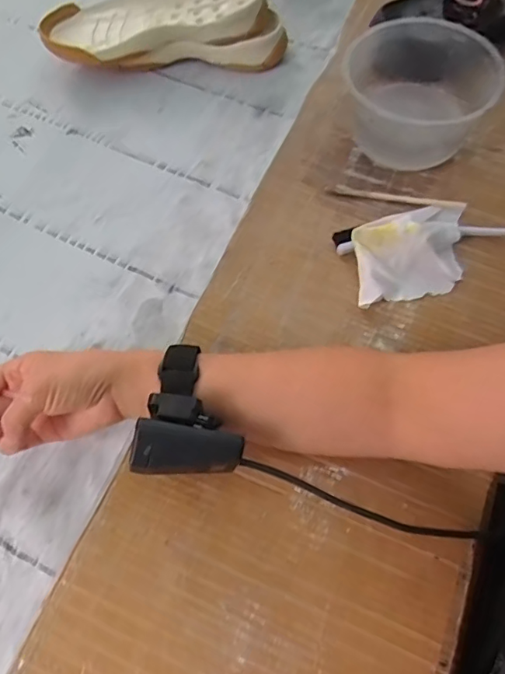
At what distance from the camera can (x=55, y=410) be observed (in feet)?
1.173

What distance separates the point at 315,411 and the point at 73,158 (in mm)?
405

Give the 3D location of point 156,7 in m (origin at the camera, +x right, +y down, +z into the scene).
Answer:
(-0.112, -0.385, 0.612)

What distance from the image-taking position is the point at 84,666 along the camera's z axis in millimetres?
337

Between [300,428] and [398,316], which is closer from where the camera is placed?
[300,428]

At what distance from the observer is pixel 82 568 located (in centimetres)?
36.1

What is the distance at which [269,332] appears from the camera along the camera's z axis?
1.430ft

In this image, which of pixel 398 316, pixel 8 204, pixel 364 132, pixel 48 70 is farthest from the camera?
pixel 48 70

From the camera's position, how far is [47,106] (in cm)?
60.3

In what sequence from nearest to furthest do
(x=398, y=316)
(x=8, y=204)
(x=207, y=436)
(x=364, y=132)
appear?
(x=207, y=436), (x=398, y=316), (x=364, y=132), (x=8, y=204)

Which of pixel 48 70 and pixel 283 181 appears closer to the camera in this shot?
pixel 283 181

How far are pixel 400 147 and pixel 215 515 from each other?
35.7 cm

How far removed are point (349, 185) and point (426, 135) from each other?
8.1cm

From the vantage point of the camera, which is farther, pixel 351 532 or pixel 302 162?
pixel 302 162

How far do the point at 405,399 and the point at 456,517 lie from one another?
11.2cm

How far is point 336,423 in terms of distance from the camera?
0.347 meters

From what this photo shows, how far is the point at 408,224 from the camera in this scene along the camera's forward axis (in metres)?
0.438

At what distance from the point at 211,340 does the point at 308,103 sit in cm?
29.2

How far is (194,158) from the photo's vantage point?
1.860ft

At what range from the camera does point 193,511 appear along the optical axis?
0.377 m

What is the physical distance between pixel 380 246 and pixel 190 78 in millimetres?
344

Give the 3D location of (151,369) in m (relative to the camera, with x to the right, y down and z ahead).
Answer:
(-0.070, 0.023, 0.367)

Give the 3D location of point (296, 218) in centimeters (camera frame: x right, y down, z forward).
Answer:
(4.1, -11.1, 49.0)
